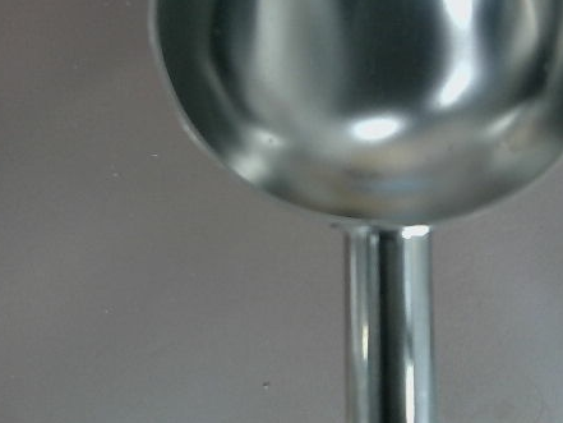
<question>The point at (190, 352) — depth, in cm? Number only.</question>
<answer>38.3</answer>
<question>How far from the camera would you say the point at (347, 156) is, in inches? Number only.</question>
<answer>5.5</answer>
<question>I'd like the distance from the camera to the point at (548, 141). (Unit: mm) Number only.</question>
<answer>150</answer>
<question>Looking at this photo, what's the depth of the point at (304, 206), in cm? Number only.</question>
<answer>13.9</answer>
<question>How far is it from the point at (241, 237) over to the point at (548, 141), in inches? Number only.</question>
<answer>8.6</answer>
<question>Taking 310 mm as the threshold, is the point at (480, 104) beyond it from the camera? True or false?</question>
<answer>False.</answer>
